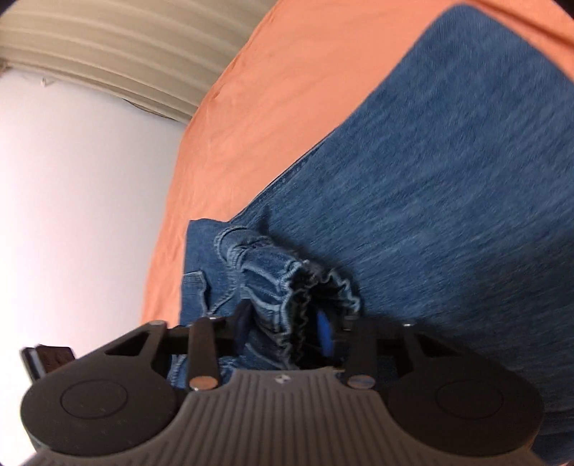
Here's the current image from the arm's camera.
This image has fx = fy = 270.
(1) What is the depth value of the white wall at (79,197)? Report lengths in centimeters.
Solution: I'd say 90.0 cm.
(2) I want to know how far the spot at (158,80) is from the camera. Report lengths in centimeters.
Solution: It's about 107.5 cm away.
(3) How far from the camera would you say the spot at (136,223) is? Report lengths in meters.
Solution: 1.068 m from the camera.
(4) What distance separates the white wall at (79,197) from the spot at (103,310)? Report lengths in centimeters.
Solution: Roughly 51.2 cm.
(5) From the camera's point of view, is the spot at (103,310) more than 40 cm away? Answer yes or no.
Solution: yes
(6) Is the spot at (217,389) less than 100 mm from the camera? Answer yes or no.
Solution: yes
